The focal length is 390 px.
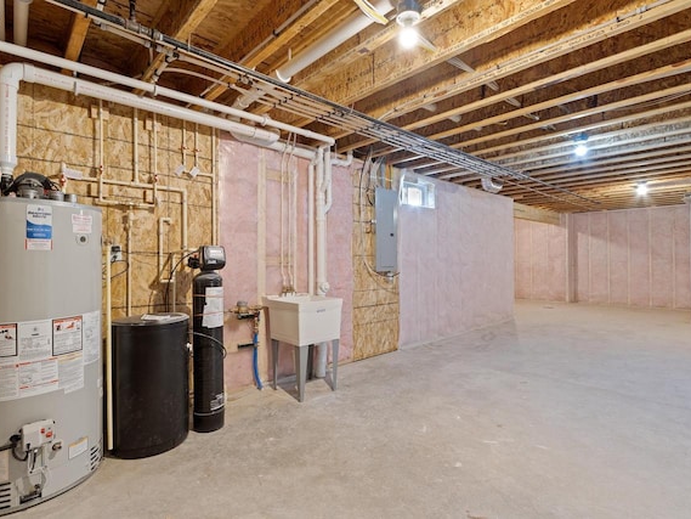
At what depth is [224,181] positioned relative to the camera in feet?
11.1

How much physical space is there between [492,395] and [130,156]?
11.3 feet

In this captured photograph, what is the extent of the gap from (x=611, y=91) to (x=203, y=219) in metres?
3.57

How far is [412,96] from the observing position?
10.2 ft

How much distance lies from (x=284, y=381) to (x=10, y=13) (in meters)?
3.29

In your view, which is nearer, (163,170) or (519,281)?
(163,170)

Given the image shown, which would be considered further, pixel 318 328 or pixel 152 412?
pixel 318 328

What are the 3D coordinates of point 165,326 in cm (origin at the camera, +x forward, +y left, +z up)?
(240, 109, -41)

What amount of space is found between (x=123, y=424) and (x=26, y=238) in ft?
3.89

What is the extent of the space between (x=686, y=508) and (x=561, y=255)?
906 cm

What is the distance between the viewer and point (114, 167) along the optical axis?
2.82 m

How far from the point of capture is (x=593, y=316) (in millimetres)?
7549

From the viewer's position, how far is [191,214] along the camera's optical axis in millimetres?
3177

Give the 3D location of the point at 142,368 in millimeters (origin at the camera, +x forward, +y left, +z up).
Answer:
(2350, 1206, -651)

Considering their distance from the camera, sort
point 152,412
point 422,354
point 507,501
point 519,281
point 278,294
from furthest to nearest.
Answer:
point 519,281 > point 422,354 > point 278,294 > point 152,412 > point 507,501

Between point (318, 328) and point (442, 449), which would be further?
point (318, 328)

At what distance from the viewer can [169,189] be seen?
304 centimetres

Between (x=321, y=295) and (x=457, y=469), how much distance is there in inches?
84.1

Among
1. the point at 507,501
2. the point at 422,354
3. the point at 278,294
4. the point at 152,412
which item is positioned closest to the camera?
the point at 507,501

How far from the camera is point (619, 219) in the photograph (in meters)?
9.17

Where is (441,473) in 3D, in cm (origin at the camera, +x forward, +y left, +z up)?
(213, -53, -118)

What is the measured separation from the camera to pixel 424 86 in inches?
120

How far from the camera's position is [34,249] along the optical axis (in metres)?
1.89
